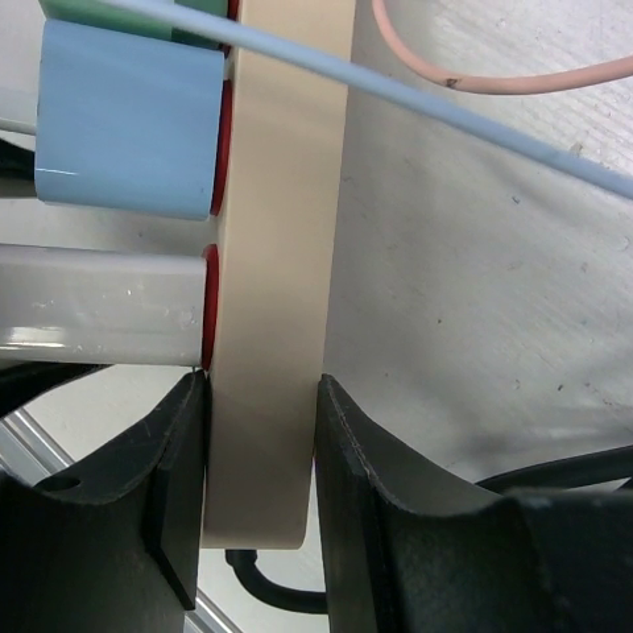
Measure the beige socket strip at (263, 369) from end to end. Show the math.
Real size ≈ 12.1 cm
Edge pixels: (247, 546), (292, 67)
Size in pixels = √((292 − 247)² + (546 − 67)²) = 481 px
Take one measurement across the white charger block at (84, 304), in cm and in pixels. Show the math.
Real size ≈ 2.7 cm
Edge pixels: (81, 361), (88, 251)
Size in pixels = √((88 − 81)² + (361 − 251)²) = 110 px
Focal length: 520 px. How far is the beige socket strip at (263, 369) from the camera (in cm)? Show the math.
Depth = focal length × real size ÷ size in pixels = 520 × 12.1 ÷ 481 = 13.1 cm
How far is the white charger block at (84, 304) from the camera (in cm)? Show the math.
Depth = focal length × real size ÷ size in pixels = 520 × 2.7 ÷ 110 = 12.8 cm
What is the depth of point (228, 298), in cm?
12.9
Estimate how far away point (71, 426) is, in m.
0.294
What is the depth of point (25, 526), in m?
0.041
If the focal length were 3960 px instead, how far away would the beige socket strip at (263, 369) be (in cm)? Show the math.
Depth = focal length × real size ÷ size in pixels = 3960 × 12.1 ÷ 481 = 99.6 cm
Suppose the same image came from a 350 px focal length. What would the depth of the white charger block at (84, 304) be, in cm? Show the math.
Depth = focal length × real size ÷ size in pixels = 350 × 2.7 ÷ 110 = 8.6 cm
